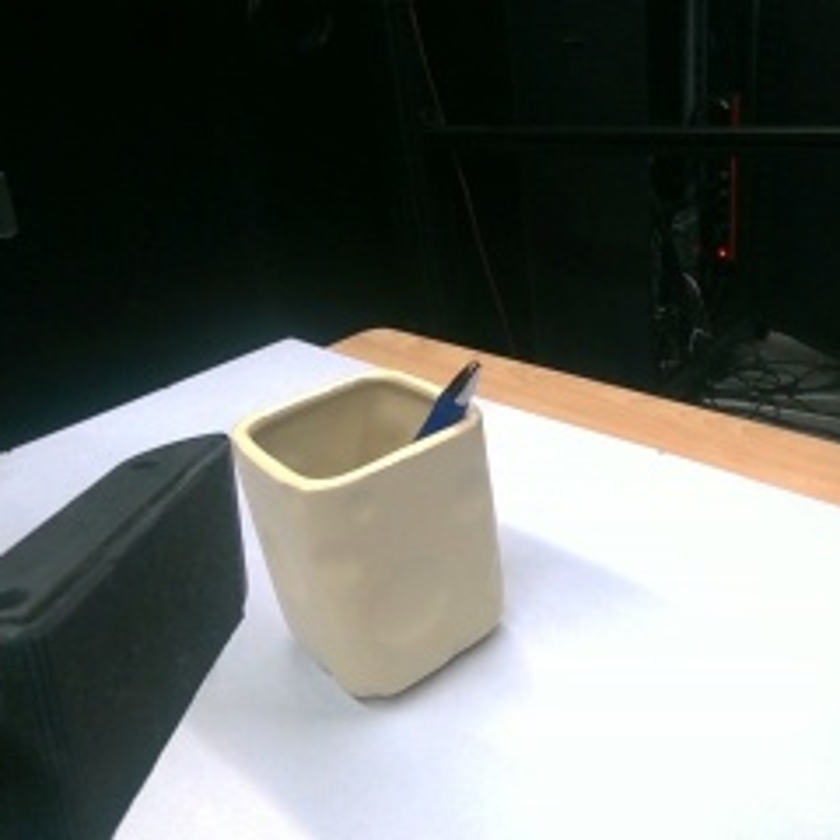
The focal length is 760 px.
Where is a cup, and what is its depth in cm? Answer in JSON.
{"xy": [376, 533], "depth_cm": 27.3}
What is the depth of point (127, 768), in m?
0.073
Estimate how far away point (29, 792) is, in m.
0.062
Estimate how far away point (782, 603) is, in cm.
34.5
